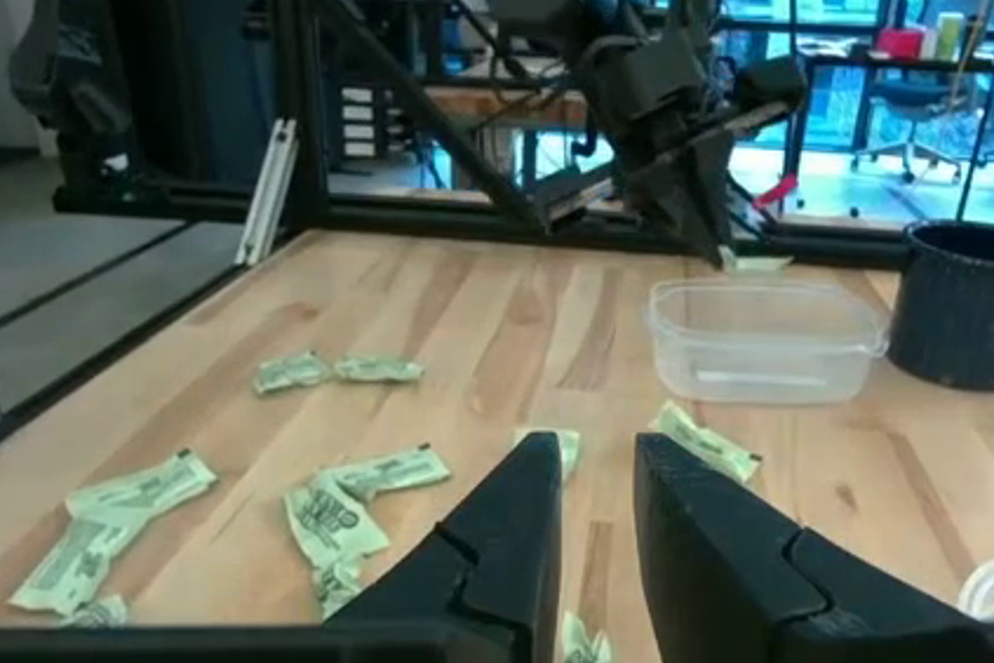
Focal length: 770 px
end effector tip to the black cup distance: 17.4 inches
